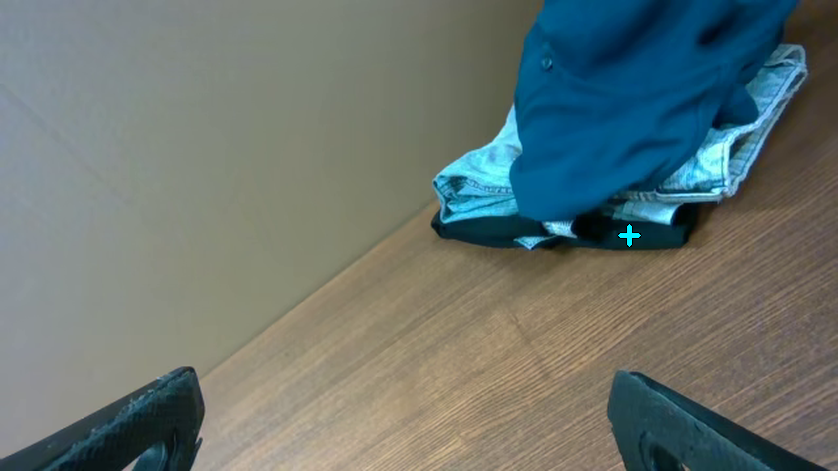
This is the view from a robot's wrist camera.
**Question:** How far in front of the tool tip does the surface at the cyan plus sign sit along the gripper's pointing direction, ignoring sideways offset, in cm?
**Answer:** 21.5

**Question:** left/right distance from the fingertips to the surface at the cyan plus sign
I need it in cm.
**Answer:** 15.8 to the right

